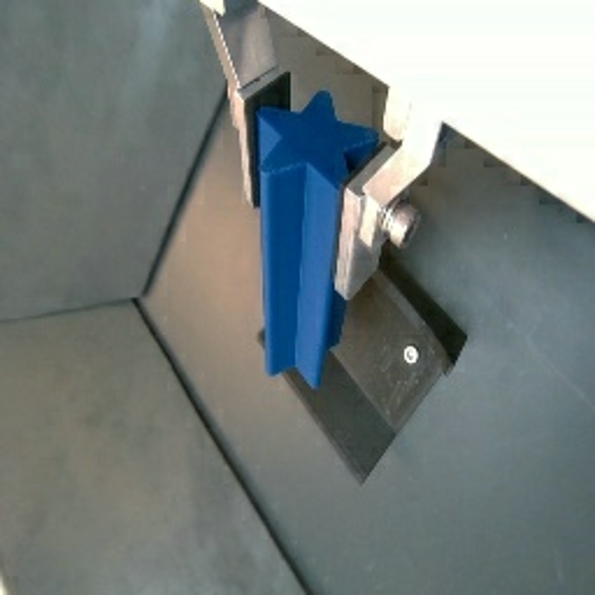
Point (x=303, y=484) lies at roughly 0.334 meters from the camera.
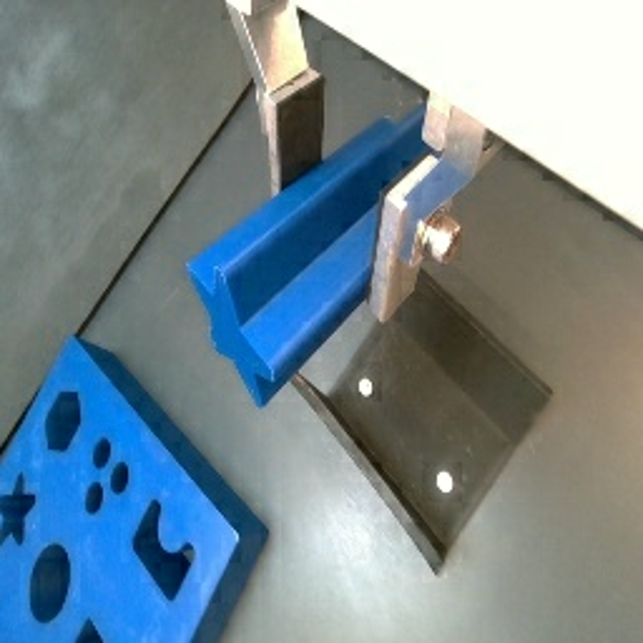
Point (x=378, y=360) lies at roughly 0.309 meters from the camera.
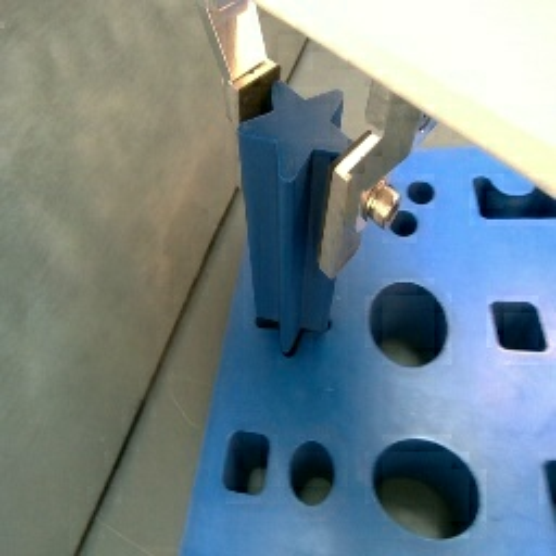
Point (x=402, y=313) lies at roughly 0.220 meters from the camera.
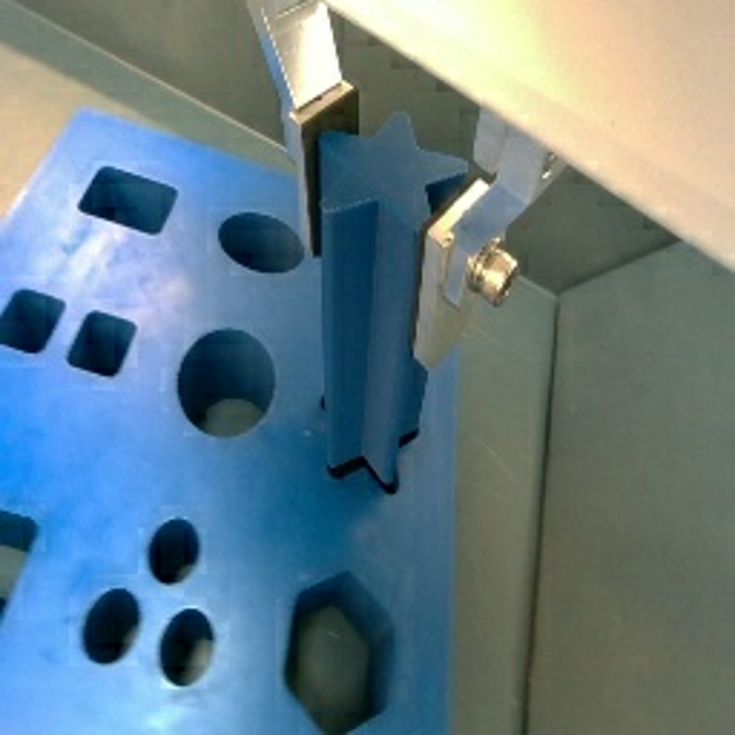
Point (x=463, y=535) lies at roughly 0.247 meters from the camera.
